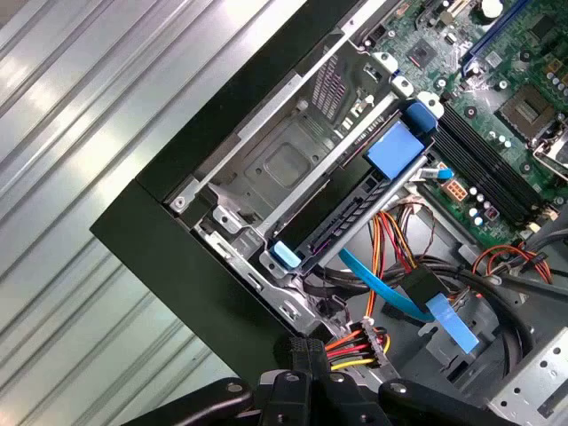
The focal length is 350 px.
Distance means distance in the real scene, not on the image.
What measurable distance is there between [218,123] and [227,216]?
0.161ft

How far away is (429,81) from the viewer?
0.328 metres

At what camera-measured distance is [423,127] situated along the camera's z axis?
187mm

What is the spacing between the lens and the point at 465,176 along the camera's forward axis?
0.324m

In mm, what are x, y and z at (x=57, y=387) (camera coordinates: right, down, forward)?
(-230, 172, 352)

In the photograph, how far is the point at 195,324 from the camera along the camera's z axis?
0.177 metres

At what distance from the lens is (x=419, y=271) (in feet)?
0.466

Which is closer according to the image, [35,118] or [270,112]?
[270,112]

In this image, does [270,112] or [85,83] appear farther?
[85,83]

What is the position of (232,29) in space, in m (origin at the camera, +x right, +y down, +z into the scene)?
(-0.052, -0.188, 0.348)

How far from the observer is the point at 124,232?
176 mm

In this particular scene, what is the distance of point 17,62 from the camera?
1.136 ft

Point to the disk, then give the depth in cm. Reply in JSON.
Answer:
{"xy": [349, 218], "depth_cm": 20.2}

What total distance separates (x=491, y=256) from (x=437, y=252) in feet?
0.166

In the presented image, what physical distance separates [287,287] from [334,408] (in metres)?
0.102

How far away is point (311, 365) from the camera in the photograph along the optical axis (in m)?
0.125

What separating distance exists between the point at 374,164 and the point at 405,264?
113 millimetres

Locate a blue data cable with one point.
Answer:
[383, 289]

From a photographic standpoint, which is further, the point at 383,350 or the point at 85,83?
the point at 85,83
